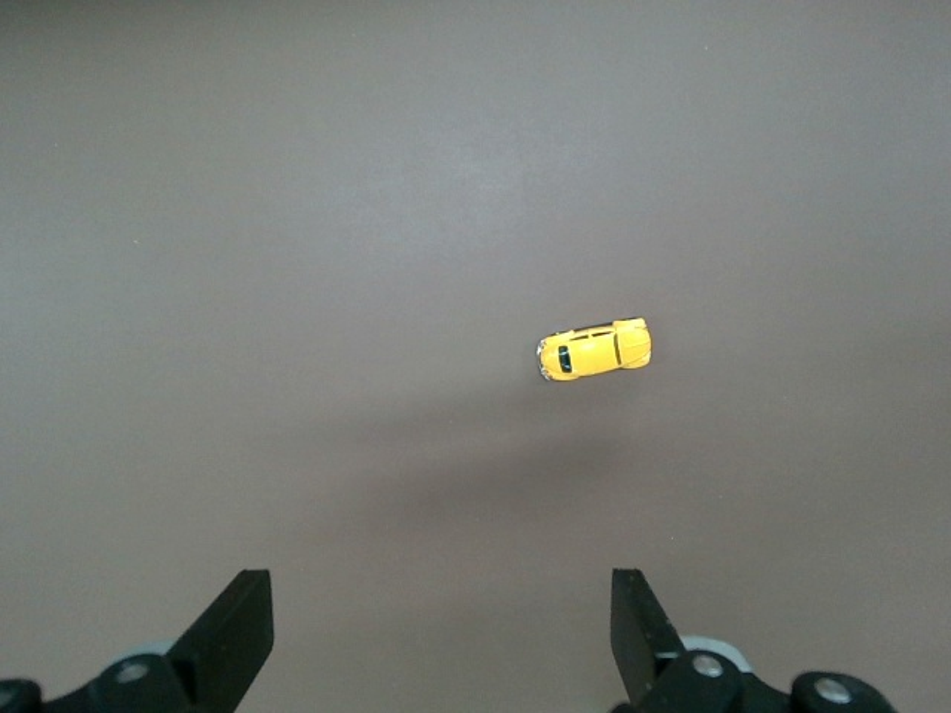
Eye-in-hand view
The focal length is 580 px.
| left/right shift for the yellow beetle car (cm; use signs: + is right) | 10 |
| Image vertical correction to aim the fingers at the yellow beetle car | up |
